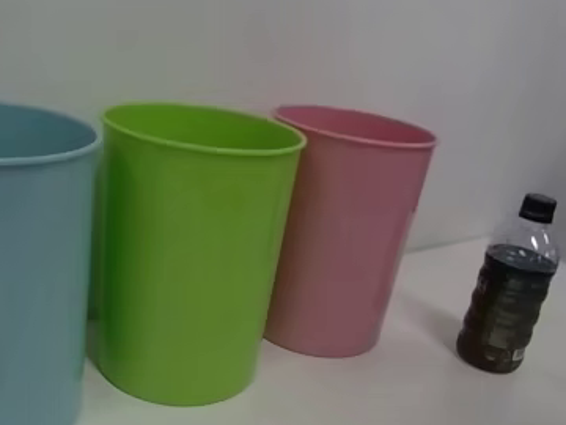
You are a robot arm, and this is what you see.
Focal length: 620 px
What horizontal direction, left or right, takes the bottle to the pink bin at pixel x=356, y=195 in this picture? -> left
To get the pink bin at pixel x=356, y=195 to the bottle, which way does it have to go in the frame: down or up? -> down
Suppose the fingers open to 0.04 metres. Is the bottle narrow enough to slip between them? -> no
